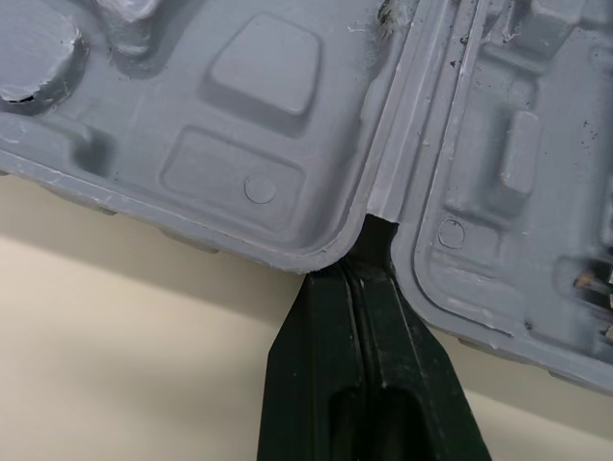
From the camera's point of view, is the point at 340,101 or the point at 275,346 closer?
the point at 275,346

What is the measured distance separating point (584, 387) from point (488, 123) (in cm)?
7.1

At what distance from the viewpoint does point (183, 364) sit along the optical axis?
0.090 m

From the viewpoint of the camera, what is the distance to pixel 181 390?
0.088 meters

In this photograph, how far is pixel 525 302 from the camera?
9.9cm

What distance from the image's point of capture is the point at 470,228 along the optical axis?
4.00 inches

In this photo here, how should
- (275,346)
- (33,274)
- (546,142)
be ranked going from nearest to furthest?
(275,346)
(33,274)
(546,142)

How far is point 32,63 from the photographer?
85 millimetres

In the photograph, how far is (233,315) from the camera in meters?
0.092

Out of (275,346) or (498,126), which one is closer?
(275,346)

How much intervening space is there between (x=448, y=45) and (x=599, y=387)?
0.087 m

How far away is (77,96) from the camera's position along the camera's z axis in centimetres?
9.1

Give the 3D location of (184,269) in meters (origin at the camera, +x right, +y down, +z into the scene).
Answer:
(-0.030, 0.009, 0.093)

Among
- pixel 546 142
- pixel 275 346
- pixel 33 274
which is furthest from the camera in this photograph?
pixel 546 142

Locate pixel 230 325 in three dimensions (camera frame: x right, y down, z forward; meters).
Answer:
(-0.018, 0.023, 0.092)

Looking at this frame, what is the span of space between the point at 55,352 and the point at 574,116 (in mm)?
158

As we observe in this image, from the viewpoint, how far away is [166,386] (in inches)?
3.47

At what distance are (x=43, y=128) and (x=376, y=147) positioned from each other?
69mm

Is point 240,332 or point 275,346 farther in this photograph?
point 240,332

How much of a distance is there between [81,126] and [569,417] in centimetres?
14.3

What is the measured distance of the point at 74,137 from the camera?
0.082m

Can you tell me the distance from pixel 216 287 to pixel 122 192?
0.032 meters

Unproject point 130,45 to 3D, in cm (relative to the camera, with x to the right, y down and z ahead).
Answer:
(-4.4, -4.6, 9.4)
